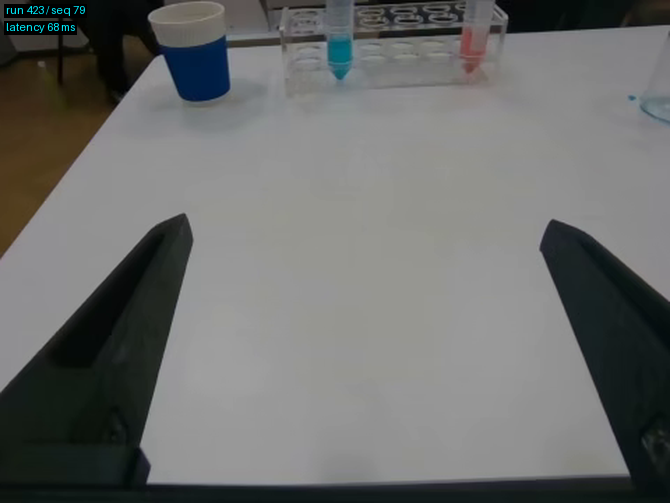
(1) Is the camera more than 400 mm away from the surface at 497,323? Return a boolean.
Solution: False
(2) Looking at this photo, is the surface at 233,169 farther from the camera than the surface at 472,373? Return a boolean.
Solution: True
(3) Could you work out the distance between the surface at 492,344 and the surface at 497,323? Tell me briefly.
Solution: Around 16 mm, point to point.
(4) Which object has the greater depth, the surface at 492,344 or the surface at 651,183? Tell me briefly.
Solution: The surface at 651,183 is deeper.
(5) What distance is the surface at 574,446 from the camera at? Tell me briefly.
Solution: 217 mm, roughly.
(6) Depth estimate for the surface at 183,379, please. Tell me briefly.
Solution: 250 mm or so.
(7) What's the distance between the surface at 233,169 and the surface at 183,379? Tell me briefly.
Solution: 211 mm
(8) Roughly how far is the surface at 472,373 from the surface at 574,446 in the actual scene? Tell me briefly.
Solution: Somewhere around 57 mm.
